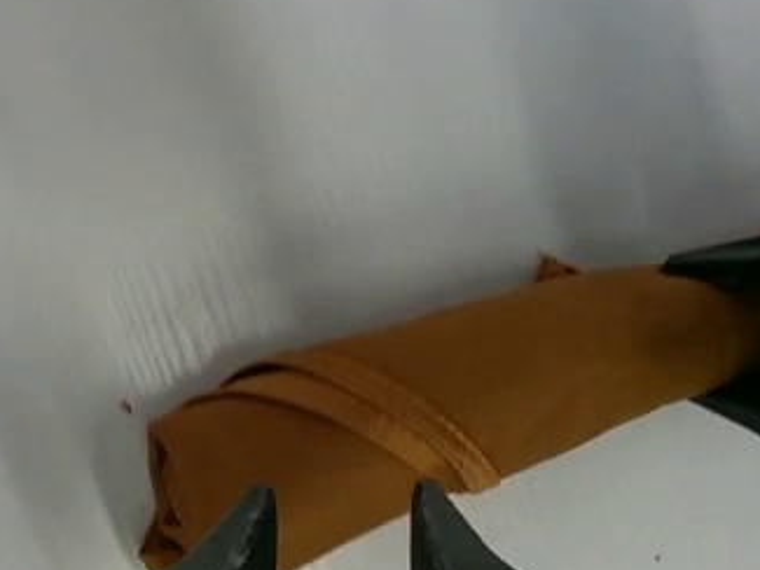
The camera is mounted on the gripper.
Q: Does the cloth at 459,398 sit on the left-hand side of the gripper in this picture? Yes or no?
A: No.
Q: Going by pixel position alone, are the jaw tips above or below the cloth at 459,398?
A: Below.
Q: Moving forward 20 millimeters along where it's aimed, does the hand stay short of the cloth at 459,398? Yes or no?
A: Yes.
